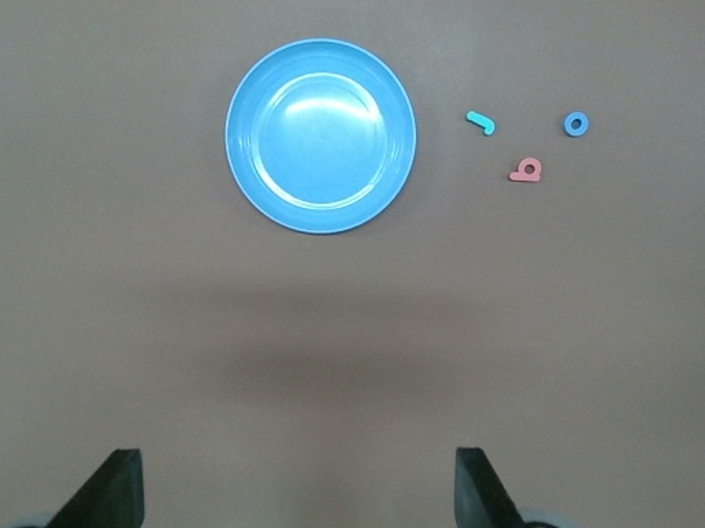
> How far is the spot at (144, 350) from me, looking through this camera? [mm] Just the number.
610
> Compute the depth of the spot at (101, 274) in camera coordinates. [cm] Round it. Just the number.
59
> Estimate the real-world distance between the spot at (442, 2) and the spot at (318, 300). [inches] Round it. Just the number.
14
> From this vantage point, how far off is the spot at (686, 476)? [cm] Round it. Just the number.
65
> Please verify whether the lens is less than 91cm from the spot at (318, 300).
yep
